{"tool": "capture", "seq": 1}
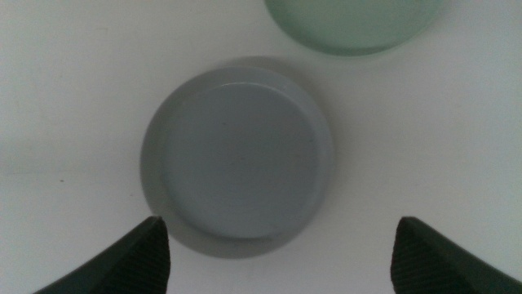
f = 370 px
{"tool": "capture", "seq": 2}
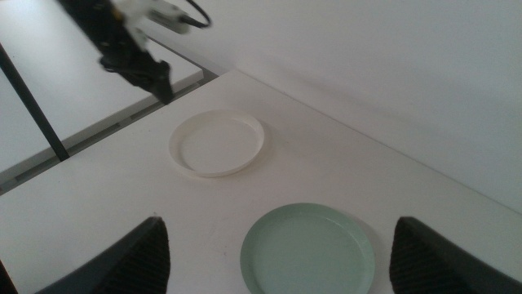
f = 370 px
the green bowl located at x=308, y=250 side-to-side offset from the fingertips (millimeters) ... 61 right
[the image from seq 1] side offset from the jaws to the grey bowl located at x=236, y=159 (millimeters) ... 31 left
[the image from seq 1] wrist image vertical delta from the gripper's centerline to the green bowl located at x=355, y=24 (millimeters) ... 56 up
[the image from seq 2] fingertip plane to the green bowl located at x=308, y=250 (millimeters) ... 351
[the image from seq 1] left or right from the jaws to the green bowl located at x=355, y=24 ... right
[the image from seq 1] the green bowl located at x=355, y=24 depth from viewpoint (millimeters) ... 375
